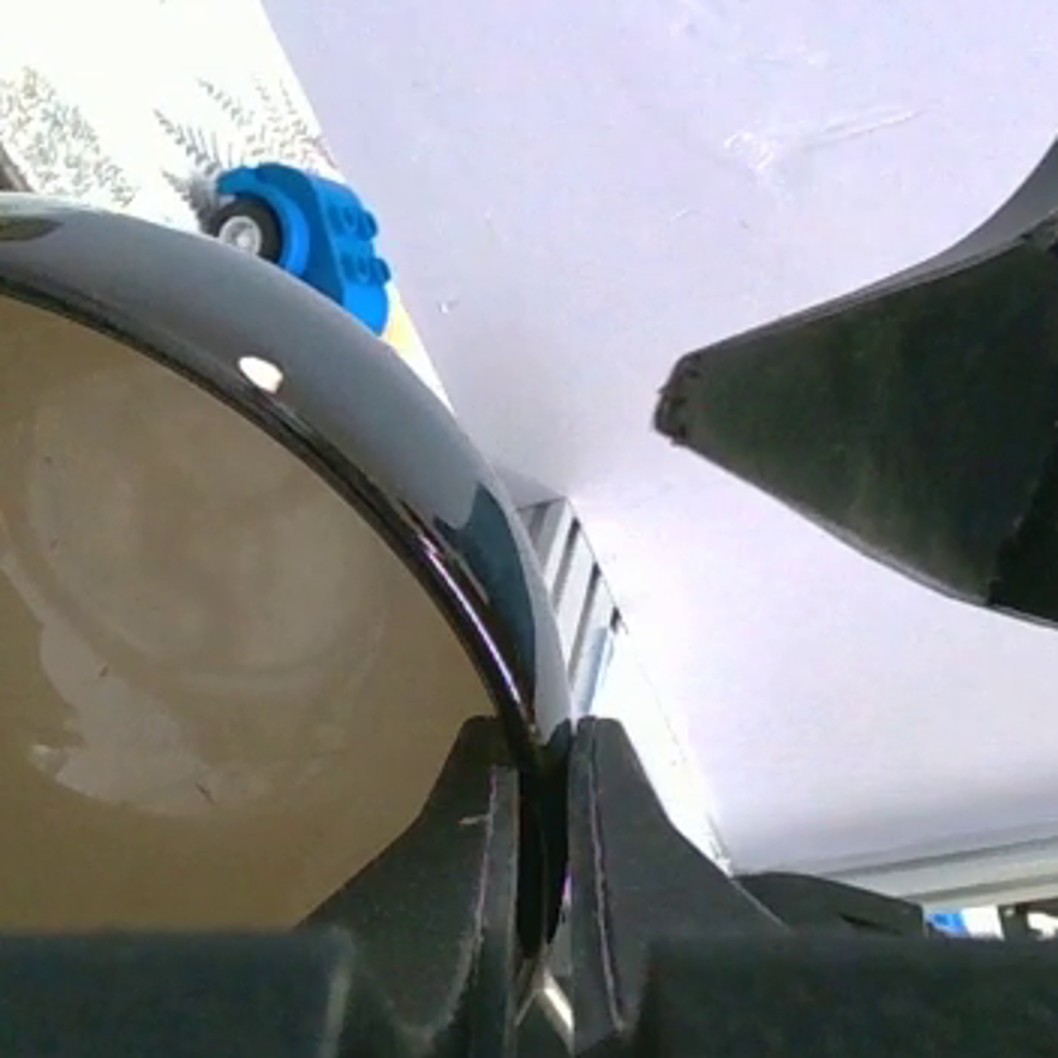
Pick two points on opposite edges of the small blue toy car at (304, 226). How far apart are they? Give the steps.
True size ≈ 6.0 cm
Endpoints: (222, 176), (389, 278)
Size in the image = sqrt((389 - 222)^2 + (278 - 176)^2) = 196 px
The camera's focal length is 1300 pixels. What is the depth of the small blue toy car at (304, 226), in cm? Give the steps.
Depth = focal length * true size / size in the image = 1300 * 6.0 / 196 = 39.8 cm
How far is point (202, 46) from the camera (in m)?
0.439
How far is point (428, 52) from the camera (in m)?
0.559
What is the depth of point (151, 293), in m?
0.113
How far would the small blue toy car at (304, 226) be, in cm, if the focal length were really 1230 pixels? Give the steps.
Depth = focal length * true size / size in the image = 1230 * 6.0 / 196 = 37.7 cm
